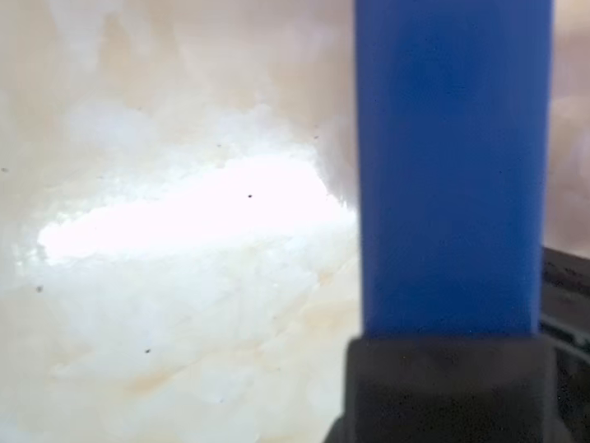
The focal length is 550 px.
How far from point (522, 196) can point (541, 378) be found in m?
0.020

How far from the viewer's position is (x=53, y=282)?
181mm

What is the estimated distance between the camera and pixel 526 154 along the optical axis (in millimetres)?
60

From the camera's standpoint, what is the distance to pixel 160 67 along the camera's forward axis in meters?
0.153

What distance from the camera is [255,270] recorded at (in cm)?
19.2

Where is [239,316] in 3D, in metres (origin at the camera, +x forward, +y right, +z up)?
(0.201, -0.015, -0.028)

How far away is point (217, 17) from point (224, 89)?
19 millimetres

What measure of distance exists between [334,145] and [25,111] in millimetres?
77

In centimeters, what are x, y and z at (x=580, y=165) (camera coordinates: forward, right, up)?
(19.5, 11.0, 1.9)

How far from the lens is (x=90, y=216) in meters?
0.172

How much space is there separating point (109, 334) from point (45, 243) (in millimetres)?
35

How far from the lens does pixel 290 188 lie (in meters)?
0.178

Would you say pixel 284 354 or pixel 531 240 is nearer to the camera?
pixel 531 240

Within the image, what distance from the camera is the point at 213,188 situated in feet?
0.570

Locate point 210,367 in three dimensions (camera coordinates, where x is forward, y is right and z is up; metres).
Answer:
(0.210, -0.025, -0.044)

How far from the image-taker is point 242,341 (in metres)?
0.207

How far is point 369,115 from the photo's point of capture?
0.062 metres

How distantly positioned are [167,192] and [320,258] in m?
0.053

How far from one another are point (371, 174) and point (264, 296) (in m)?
0.138
